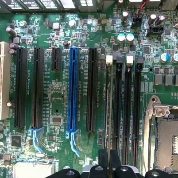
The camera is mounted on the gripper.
- Euclidean distance the surface at [22, 124] to the ram at [109, 109]: 9.9 centimetres.
- the surface at [118, 10] depth estimate: 19.2 centimetres.
- camera range to the surface at [156, 52]: 18.6 centimetres.
- depth at the ram at [109, 109]: 18.9 centimetres.
- depth reading for the surface at [22, 124]: 19.7 centimetres.
- the surface at [55, 3] camera range: 18.3 centimetres.
- estimated 3D distance, the surface at [44, 160] to the surface at [167, 120]: 14.4 centimetres.
